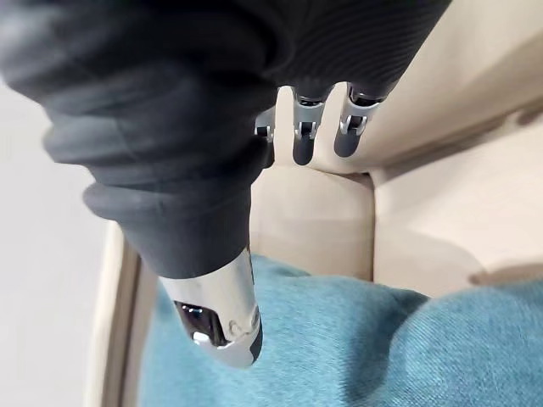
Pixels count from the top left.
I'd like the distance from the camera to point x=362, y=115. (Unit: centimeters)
14.1 centimeters

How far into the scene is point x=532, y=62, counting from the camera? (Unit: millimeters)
158 millimeters

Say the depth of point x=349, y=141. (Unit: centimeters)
16.5 centimeters

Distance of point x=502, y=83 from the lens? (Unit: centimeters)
17.9 centimeters

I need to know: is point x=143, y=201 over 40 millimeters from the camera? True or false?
True

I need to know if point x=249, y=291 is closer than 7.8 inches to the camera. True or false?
True

